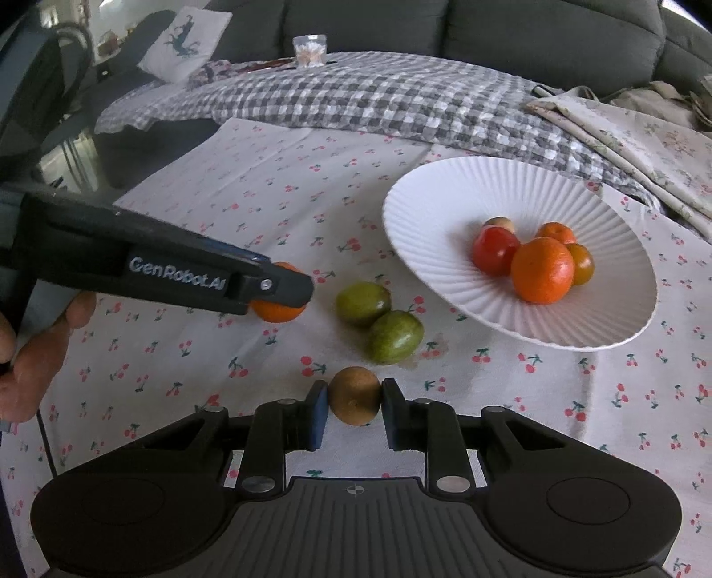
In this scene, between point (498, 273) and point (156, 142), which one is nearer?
point (498, 273)

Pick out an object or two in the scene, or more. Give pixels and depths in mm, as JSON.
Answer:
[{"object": "small jar", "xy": [309, 49], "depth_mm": 547}, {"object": "white ribbed plate", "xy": [450, 187], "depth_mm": 262}, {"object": "brown kiwi", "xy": [355, 401], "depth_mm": 125}, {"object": "tomato", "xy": [495, 250], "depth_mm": 205}]

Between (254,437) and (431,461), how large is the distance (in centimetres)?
4.2

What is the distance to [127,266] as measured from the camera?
0.072 meters

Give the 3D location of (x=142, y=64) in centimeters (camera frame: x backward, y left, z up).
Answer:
(-92.1, 93.9, 106.4)

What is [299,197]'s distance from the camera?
32.1 cm

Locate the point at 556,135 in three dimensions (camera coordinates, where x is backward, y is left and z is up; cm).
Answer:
(-32.0, -24.9, 21.5)

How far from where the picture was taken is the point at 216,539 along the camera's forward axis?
0.132 ft

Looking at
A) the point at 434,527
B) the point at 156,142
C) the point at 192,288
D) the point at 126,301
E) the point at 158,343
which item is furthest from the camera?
the point at 156,142

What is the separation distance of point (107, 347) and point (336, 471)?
0.205m

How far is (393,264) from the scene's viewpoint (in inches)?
9.69

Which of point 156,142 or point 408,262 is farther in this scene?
point 156,142

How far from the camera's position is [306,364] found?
193 mm

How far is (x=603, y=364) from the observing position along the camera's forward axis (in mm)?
172

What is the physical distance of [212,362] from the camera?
19.7 cm

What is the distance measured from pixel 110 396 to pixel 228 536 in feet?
0.685

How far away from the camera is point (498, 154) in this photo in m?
0.337

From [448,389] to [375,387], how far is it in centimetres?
6.4
